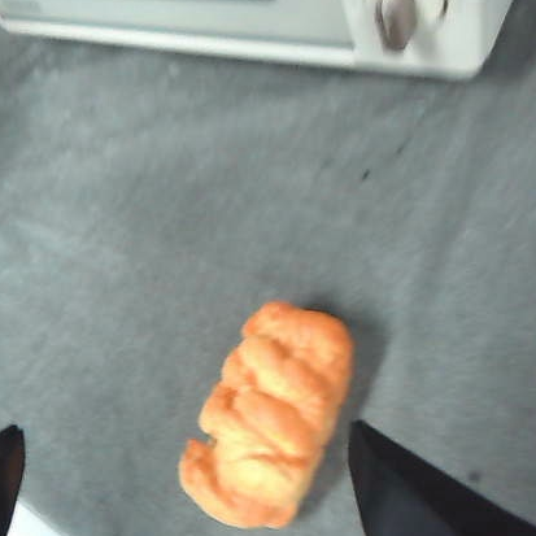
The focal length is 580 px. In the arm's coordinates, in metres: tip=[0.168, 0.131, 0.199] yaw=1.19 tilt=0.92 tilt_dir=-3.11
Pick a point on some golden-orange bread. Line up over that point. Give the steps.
Golden-orange bread: pixel (271, 410)
Spot straight below the gripper: (364, 520)
Offset right in the picture: about -0.027 m
Offset up in the picture: about 0.044 m
Picture right, in the arm's axes = (cos(yaw), sin(yaw)) = (cos(1.19), sin(1.19)) = (0.372, 0.928)
Picture up, in the arm's axes = (-sin(yaw), cos(yaw)) = (-0.928, 0.372)
Move = offset right * picture right + offset up * picture up = -0.027 * (0.372, 0.928) + 0.044 * (-0.928, 0.372) = (-0.051, -0.009) m
New position = tip + move = (0.168, 0.131) + (-0.051, -0.009) = (0.117, 0.122) m
Length of the move = sqrt((-0.051)^2 + (-0.009)^2) = 0.052 m
Lined up before moving (within 0.02 m)? 0.052 >= 0.02, so no
